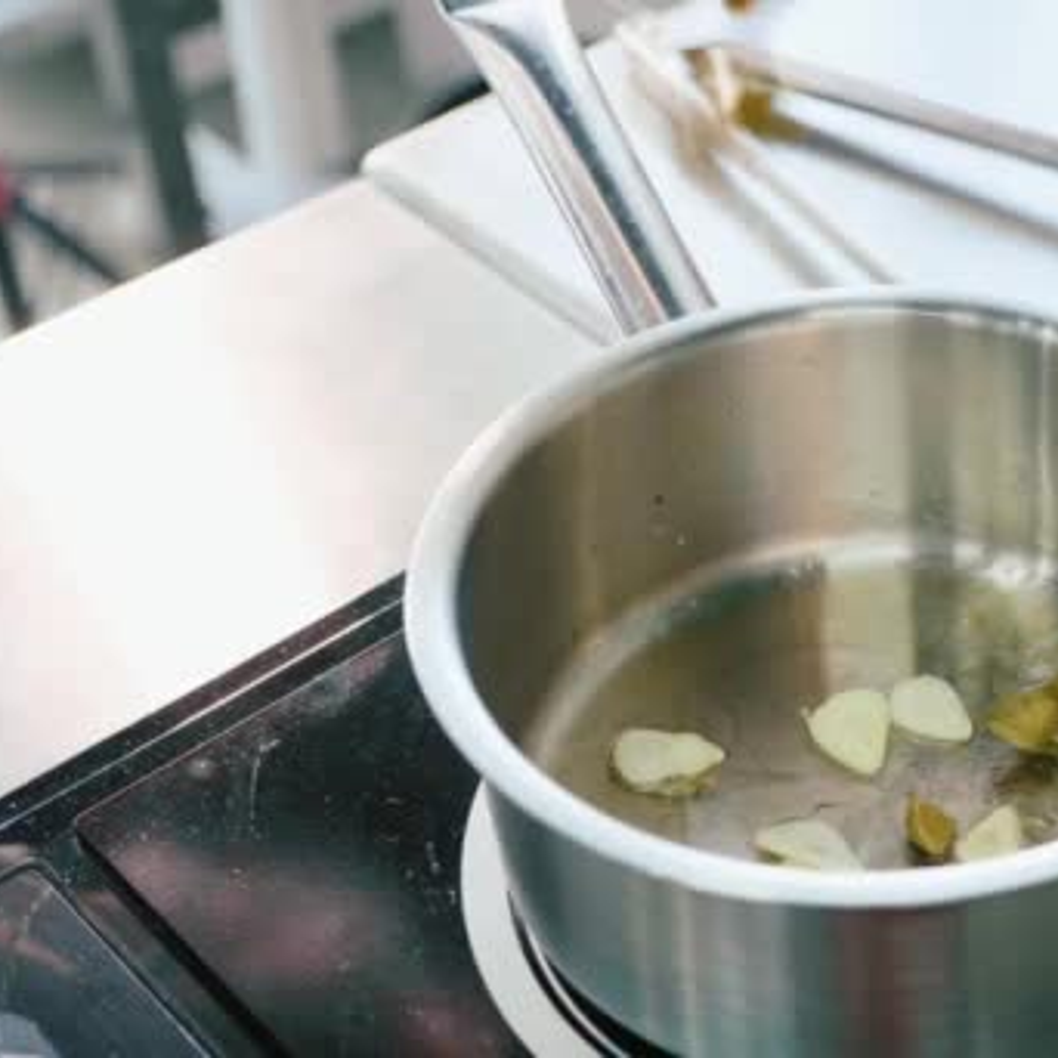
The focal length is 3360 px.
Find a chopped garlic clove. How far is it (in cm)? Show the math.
Location: (663, 762)
Endpoints: (610, 756), (716, 765)
Apparent size = √((716 - 610)² + (765 - 756)²) = 106 px
Real size ≈ 2.5 cm
Distance from the camera = focal length × real size / apparent size = 3360 × 2.5 / 106 = 79.2 cm
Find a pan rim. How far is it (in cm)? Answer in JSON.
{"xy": [880, 883], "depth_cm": 64.4}
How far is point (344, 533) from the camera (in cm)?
88.4
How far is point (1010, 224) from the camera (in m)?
0.986
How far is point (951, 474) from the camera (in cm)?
83.0
